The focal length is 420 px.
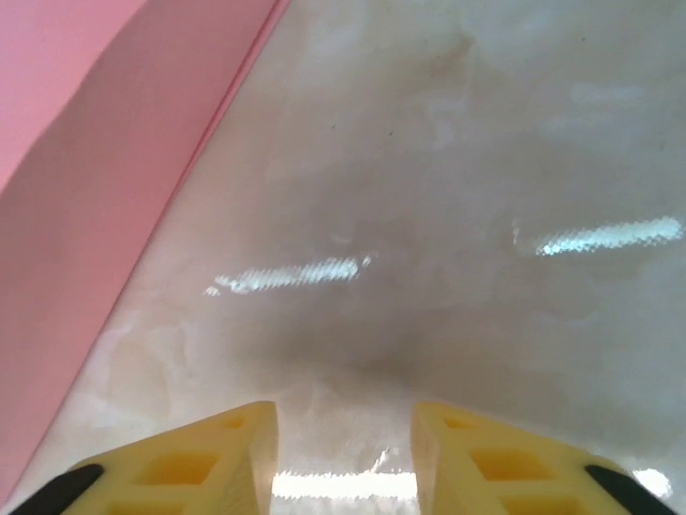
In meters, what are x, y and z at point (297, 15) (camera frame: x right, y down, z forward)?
(-0.011, -0.059, 0.101)

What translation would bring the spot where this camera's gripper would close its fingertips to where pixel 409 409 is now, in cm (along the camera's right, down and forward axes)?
(1.6, 0.2, 1.3)

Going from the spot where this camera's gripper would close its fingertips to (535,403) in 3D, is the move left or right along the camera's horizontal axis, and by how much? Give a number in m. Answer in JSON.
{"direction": "right", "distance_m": 0.045}

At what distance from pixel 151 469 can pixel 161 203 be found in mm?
72

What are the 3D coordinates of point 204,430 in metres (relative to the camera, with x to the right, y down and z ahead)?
(-0.025, 0.030, 0.075)

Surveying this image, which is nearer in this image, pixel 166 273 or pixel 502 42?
pixel 502 42

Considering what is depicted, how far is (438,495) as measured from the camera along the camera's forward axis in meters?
0.07

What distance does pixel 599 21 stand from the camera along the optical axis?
0.09 metres

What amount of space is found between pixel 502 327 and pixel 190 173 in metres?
0.09

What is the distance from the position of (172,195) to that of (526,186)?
90mm

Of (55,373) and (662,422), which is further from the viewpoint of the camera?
(55,373)

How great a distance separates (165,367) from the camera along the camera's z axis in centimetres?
12.1

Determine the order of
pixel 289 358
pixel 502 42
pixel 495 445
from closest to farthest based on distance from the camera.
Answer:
pixel 495 445 < pixel 502 42 < pixel 289 358

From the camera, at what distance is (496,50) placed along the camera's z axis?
0.09 meters

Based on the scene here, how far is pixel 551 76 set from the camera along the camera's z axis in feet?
0.30

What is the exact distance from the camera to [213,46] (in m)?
0.10

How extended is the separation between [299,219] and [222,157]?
26 millimetres

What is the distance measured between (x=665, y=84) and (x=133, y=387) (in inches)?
6.03

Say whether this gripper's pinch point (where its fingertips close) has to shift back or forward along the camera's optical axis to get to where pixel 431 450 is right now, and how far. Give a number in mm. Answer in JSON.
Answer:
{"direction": "back", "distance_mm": 18}

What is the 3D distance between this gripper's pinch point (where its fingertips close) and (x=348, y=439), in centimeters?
2.1

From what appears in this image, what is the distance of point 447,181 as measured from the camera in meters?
0.10

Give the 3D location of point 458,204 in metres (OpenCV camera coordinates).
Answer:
(0.027, -0.013, 0.098)

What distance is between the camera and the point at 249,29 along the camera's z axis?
103 mm

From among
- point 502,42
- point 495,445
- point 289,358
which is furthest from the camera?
point 289,358

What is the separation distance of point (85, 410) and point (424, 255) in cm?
11.4

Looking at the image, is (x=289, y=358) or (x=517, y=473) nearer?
(x=517, y=473)

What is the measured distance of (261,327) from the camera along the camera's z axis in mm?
113
